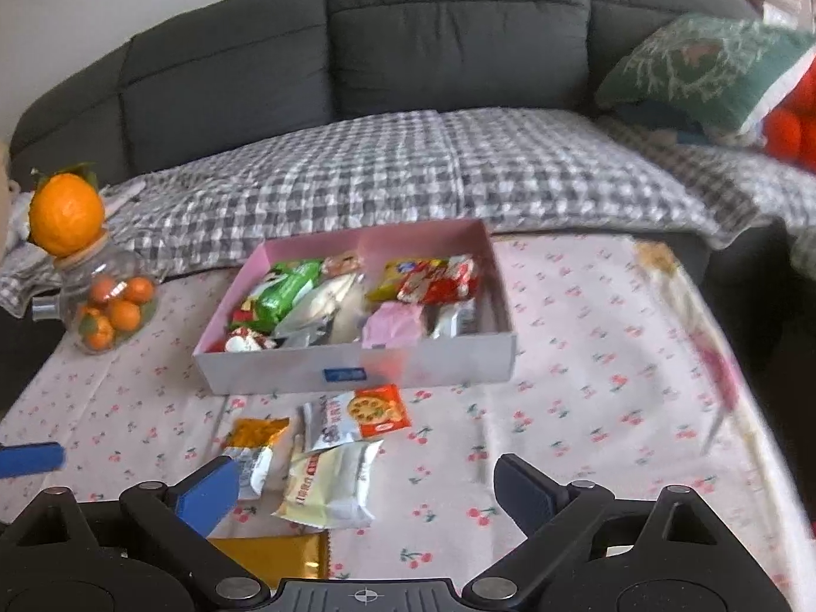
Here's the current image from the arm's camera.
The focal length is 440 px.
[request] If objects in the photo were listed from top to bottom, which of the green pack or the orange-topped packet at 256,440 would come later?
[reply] The orange-topped packet
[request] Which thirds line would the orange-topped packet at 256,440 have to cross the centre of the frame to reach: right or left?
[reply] Right
